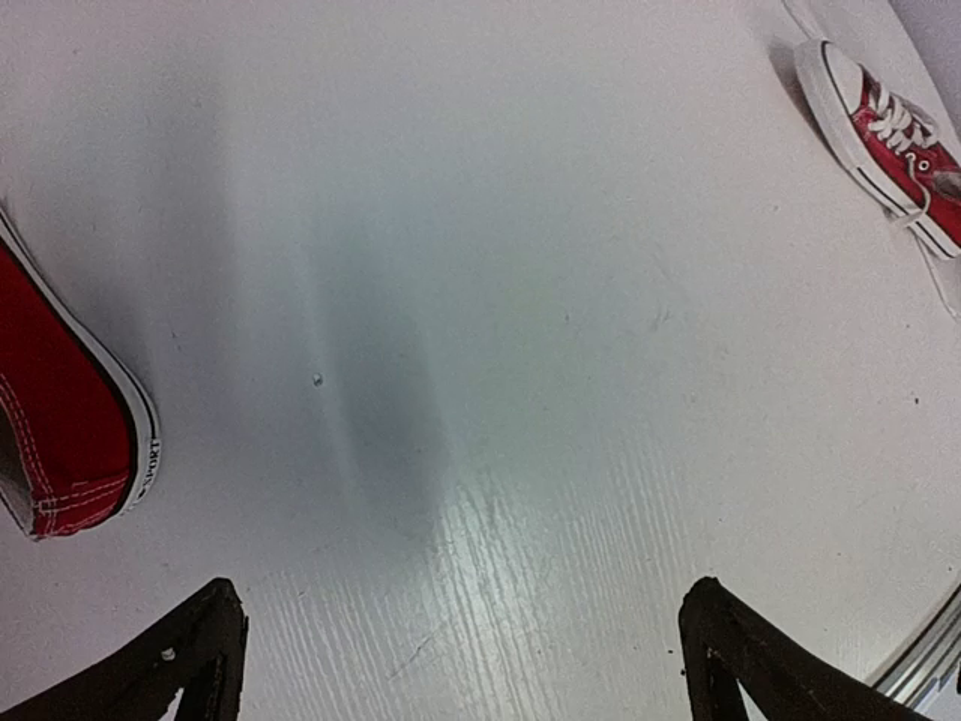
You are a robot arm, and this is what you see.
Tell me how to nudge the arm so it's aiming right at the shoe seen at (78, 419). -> left: 121 mm, up: 14 mm
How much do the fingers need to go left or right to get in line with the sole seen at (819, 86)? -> right: 247 mm
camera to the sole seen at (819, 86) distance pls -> ~269 mm
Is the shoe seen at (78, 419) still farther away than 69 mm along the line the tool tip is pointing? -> no
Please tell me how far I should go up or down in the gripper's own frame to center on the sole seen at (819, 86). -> up: 140 mm
